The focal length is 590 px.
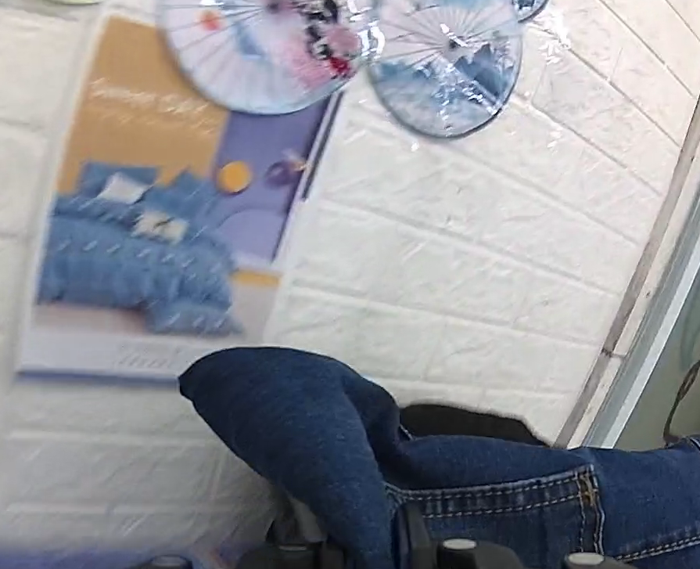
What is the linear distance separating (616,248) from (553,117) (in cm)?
23.8

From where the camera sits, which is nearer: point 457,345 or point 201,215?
point 201,215

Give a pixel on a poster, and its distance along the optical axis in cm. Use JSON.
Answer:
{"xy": [168, 212], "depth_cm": 44.4}

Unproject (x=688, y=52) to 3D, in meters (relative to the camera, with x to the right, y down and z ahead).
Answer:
(0.476, -0.356, 0.682)

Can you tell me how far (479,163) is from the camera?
22.90 inches

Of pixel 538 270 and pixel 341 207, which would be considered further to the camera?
pixel 538 270

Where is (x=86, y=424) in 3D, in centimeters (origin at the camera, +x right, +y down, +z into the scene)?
(-22.6, 11.2, 44.5)

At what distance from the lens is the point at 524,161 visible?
0.61 meters

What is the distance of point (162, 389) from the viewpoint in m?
0.47

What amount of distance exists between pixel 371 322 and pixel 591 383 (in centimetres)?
43.2

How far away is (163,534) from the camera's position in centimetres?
51.3

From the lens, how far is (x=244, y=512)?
21.76 inches

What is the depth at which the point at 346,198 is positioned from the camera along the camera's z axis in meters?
0.53

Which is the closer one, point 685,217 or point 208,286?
point 208,286

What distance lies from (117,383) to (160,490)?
0.12 m

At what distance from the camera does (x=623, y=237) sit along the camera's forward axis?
0.74 metres

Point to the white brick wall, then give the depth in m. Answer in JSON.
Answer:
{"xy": [473, 297], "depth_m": 0.642}

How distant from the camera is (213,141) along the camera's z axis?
17.55 inches

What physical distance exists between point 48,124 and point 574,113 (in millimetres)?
543
